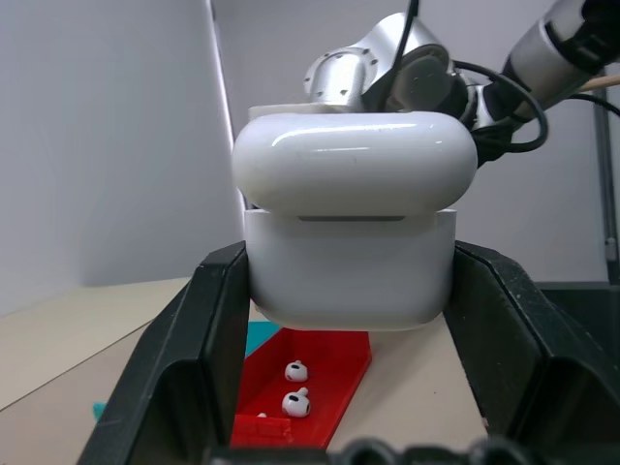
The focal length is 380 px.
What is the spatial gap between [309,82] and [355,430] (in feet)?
0.804

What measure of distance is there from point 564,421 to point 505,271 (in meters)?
0.026

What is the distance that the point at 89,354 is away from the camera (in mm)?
426

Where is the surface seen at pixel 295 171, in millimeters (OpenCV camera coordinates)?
(-3, -12, 74)

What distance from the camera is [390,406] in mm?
239

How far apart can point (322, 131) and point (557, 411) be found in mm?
63

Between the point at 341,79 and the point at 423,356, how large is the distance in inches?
8.57

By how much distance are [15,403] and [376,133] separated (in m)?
0.415

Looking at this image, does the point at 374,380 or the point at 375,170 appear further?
the point at 374,380

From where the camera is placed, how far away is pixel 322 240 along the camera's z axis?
0.282 feet

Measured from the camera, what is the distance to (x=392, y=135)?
0.239 ft

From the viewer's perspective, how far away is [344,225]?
85 mm

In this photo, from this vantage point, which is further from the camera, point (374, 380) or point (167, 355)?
point (374, 380)

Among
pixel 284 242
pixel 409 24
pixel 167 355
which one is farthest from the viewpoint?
pixel 409 24

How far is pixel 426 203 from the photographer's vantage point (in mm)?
77

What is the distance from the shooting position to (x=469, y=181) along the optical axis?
0.076 m

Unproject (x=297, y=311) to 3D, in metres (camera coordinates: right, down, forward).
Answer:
(-0.003, 0.018, 0.089)

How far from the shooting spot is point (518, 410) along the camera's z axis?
64mm

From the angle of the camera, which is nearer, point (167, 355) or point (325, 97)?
point (167, 355)

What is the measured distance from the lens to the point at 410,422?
0.716 feet

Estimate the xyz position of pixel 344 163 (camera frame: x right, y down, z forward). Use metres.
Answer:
(0.006, -0.014, 0.073)

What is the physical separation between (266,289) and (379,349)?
25.7 centimetres

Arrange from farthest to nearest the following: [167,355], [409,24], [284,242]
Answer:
[409,24] > [284,242] > [167,355]
